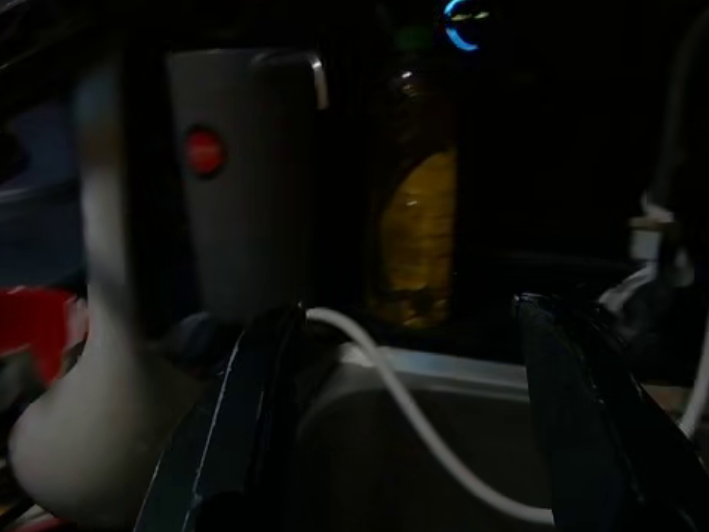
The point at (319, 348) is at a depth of 0.513 m.
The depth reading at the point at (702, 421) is 0.441 m.
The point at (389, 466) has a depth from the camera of 0.490 m.
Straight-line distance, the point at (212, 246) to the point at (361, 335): 0.147 m.
